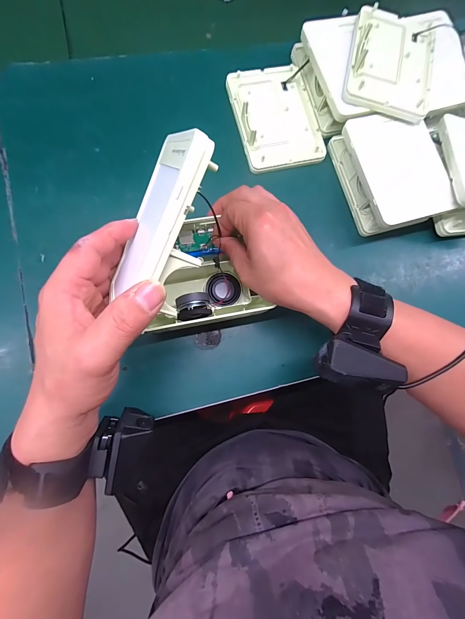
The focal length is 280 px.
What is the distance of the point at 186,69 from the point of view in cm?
35.2

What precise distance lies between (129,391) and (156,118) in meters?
0.33

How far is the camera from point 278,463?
0.34 meters

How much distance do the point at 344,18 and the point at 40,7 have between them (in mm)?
393

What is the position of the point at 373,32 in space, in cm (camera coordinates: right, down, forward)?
(16.5, -32.3, 32.2)

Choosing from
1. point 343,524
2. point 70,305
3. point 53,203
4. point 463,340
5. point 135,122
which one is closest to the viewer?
point 70,305

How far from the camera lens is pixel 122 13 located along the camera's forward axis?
15.19 inches

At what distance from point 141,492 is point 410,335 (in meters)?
0.43

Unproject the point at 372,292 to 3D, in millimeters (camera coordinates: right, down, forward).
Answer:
(119, -15, 235)

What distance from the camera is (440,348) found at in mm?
230

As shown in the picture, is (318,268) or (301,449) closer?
(318,268)

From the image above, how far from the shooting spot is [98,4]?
381 mm

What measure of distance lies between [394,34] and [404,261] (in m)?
0.27

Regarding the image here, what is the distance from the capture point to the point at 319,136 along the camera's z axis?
1.152 ft

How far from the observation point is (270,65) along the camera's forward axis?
0.36 metres

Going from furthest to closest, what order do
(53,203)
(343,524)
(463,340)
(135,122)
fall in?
(135,122) > (53,203) > (343,524) > (463,340)

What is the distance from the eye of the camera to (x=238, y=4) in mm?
400

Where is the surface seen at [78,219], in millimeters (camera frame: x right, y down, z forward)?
(-171, -100, 306)

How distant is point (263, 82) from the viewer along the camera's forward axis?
1.146 ft

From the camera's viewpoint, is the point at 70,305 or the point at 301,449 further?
the point at 301,449

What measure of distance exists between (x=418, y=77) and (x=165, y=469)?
2.064ft

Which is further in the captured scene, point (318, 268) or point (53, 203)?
point (53, 203)

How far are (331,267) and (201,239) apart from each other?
0.14m
